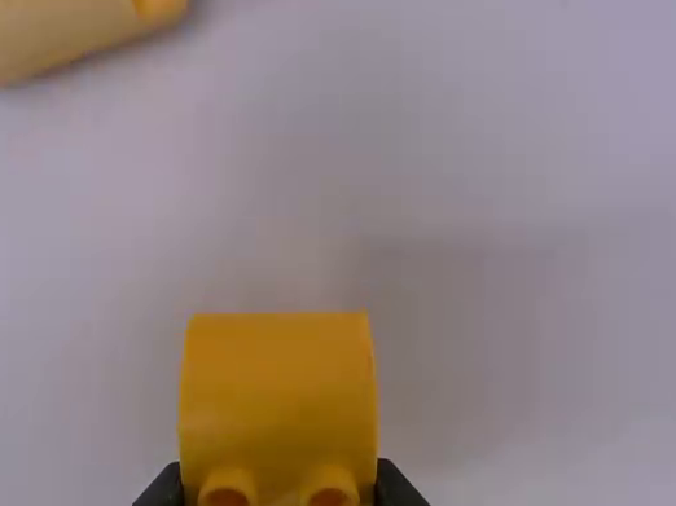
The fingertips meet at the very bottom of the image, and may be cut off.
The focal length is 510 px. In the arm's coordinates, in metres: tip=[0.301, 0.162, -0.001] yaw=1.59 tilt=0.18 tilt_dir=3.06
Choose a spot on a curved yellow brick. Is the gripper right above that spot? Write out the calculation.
Curved yellow brick: at (277, 388)
Going straight down, the gripper lands at: (282, 490)
Error right in the image ≈ -0.001 m
Error up in the image ≈ 0.026 m
Image right, in the arm's axes = (cos(yaw), sin(yaw)) = (cos(1.59), sin(1.59)) = (-0.019, 1.000)
Image up, in the arm's axes = (-sin(yaw), cos(yaw)) = (-1.000, -0.019)
Move = error right × image right + error up × image up = -0.001 × (-0.019, 1.000) + 0.026 × (-1.000, -0.019) = (-0.026, -0.001) m
New position = tip + move = (0.301, 0.162) + (-0.026, -0.001) = (0.275, 0.161) m
Length of the move = √((-0.026)² + (-0.001)²) = 0.026 m
Lined up (within 0.02 m)? 0.026 ≥ 0.02, so no
